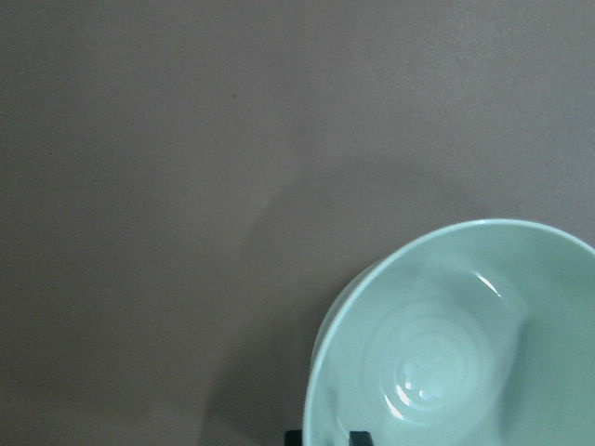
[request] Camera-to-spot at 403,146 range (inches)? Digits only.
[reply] 6.7
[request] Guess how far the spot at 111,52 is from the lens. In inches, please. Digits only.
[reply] 5.9
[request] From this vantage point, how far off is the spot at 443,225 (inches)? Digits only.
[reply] 6.8
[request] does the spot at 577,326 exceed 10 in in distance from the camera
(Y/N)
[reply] N
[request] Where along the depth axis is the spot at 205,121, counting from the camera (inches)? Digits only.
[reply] 6.2
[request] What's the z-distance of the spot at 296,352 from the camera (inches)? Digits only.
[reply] 6.4
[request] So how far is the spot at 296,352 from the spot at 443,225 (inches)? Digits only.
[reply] 3.0
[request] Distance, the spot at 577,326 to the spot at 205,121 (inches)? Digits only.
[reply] 6.0
